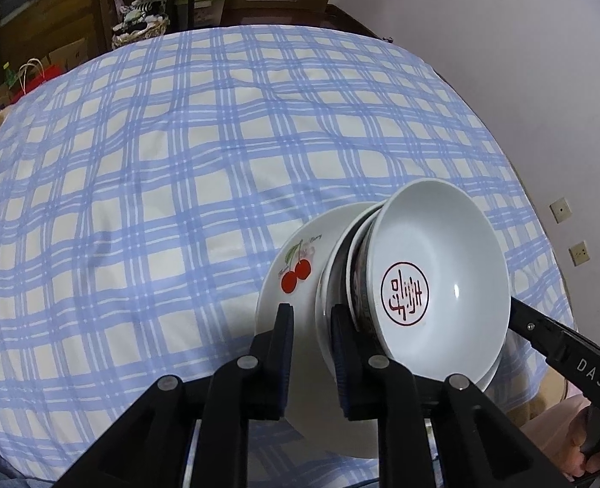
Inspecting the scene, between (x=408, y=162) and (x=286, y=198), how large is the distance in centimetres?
14.4

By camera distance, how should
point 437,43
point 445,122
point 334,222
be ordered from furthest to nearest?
point 437,43, point 445,122, point 334,222

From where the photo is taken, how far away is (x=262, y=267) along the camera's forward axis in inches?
7.53

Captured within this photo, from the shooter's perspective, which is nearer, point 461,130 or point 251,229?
point 251,229

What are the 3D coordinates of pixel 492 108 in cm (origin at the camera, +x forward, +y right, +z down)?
(81.7, 85.1, -61.2)

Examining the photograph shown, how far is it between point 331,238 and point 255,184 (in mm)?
81

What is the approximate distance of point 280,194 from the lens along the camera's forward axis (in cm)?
21.0

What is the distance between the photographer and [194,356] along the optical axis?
0.519 feet

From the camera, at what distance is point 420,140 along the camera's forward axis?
0.912ft

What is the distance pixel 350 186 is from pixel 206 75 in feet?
0.735

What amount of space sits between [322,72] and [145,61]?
0.825 ft

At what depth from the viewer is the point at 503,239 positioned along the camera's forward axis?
25.1 cm

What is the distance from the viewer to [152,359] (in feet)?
0.486

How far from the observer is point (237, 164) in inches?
8.36

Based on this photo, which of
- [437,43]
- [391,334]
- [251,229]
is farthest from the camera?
[437,43]

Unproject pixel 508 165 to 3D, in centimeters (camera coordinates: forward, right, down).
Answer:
(34.9, 37.5, -14.4)

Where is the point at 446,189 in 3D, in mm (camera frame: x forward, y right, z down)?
(131, 83, -31)

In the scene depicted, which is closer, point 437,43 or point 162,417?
point 162,417

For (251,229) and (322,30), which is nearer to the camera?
(251,229)

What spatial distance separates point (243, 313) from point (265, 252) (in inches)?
1.89

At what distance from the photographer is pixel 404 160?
0.255 m

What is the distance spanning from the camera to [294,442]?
0.477 feet

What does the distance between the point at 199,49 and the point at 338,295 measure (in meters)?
0.380
